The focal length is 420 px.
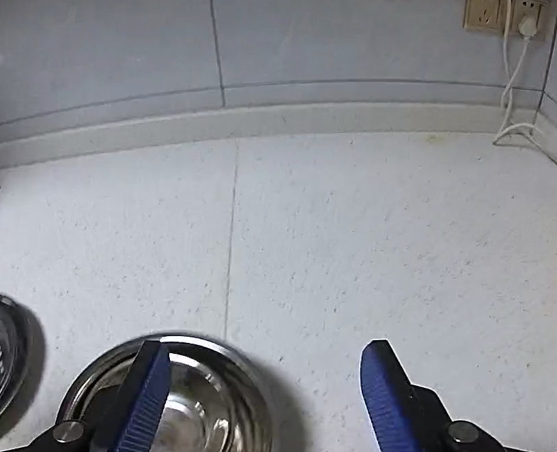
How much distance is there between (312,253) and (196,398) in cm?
21.6

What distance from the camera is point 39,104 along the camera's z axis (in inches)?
24.71

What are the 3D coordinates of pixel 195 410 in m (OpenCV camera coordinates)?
(-0.071, 0.159, 0.331)

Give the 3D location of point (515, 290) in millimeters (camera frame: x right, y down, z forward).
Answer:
(273, 71, 423)

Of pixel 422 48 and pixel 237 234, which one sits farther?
pixel 422 48

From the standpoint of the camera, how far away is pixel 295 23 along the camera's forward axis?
1.891 feet

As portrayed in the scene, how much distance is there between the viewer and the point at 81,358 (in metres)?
0.380

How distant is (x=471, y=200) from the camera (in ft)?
1.785

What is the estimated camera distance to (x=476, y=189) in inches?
22.15

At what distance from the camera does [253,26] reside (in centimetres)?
57.8

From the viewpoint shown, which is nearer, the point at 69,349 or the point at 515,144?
the point at 69,349

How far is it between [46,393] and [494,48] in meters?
0.798

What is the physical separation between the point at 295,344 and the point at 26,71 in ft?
2.013

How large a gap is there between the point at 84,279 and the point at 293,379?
27.9 cm

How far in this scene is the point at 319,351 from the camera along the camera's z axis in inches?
15.09

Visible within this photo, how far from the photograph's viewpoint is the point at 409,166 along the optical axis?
604mm

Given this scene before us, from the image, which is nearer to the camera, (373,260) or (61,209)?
(373,260)
